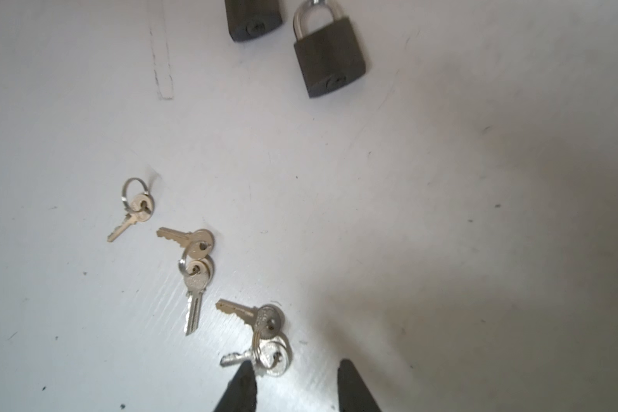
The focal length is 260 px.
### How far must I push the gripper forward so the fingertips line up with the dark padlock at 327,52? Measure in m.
approx. 0.098 m

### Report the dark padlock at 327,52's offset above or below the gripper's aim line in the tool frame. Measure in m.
0.102 m up

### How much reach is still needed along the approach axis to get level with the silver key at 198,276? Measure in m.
approx. 0.061 m

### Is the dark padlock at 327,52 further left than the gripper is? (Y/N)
N

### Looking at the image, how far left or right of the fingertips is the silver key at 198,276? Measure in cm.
5.5 cm left

